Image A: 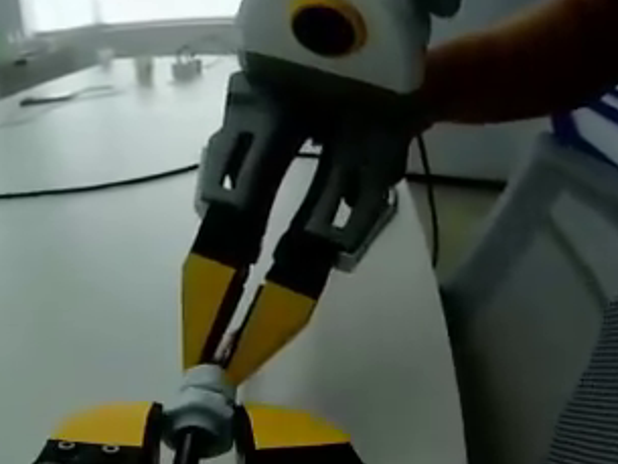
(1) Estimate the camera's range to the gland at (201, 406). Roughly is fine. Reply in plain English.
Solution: Close to 5 inches.
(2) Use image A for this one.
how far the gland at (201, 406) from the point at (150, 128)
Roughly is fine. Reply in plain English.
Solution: They're about 30 inches apart.
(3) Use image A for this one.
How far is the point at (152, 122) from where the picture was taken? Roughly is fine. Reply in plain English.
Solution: The point at (152, 122) sits about 32 inches away.
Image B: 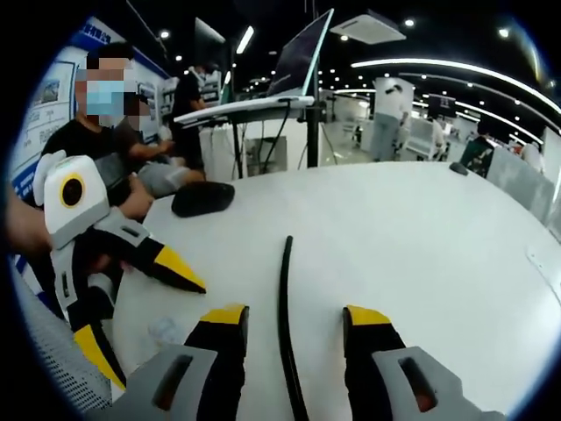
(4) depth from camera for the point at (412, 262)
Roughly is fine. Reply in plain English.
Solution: About 6 inches.
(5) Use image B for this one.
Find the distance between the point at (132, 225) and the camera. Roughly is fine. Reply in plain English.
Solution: Around 5 inches.
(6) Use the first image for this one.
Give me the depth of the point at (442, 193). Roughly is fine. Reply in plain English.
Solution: Approximately 102 inches.
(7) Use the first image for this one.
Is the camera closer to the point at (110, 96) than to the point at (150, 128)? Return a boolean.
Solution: false
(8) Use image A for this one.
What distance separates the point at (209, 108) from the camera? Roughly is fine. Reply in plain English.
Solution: Close to 37 inches.
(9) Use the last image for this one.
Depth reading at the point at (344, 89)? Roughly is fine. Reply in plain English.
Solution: Somewhere near 172 inches.
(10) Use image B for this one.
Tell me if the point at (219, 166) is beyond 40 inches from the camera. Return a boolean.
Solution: true
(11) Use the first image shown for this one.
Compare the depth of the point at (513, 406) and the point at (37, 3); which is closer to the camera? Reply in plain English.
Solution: It looks like the point at (513, 406) is nearer.
